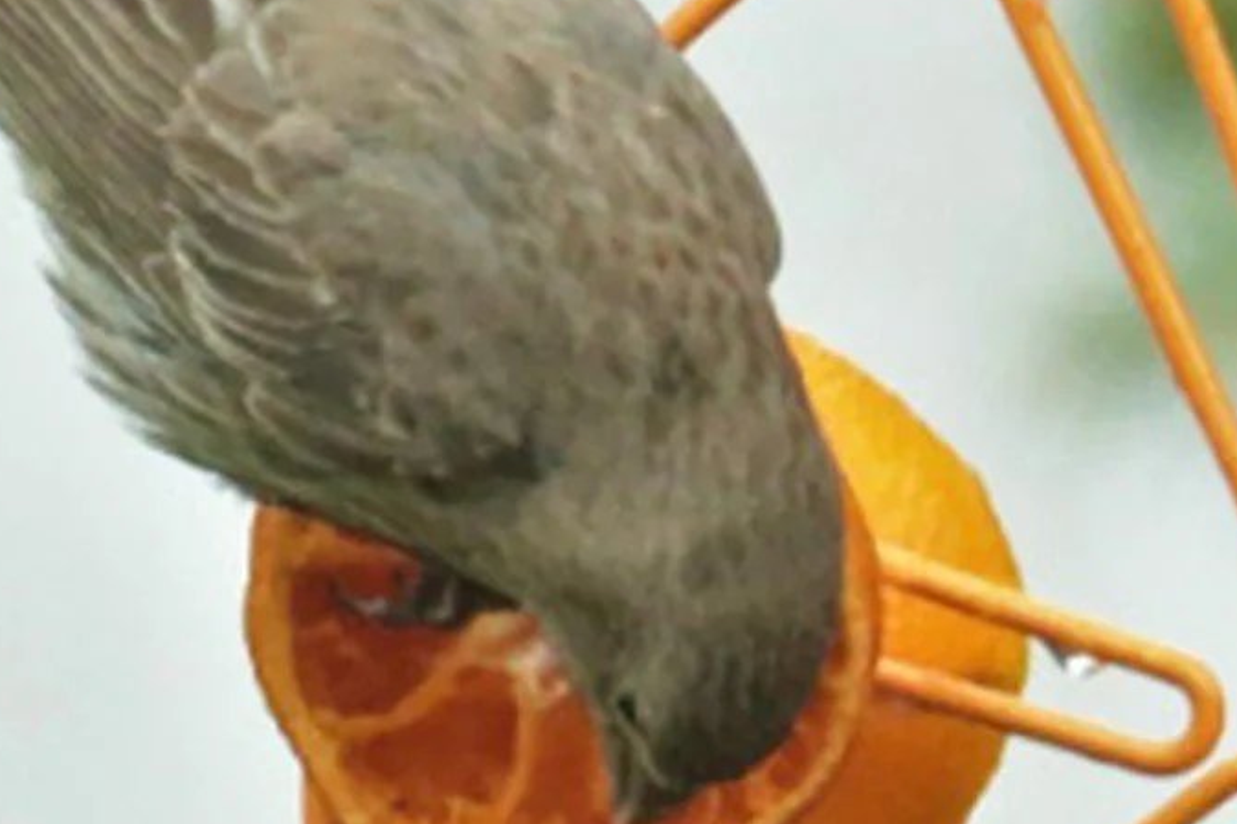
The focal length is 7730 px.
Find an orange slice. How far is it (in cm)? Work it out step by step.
Location: (538, 769)
Edges: (309, 769), (995, 734)
Size in pixels = √((995 - 309)² + (769 - 734)²) = 687 px
Physical size ≈ 5.8 cm
Distance = focal length · physical size / size in pixels = 7730 · 5.8 / 687 = 65.3 cm
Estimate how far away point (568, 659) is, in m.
0.647
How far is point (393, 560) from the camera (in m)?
0.686
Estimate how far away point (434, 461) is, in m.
0.663
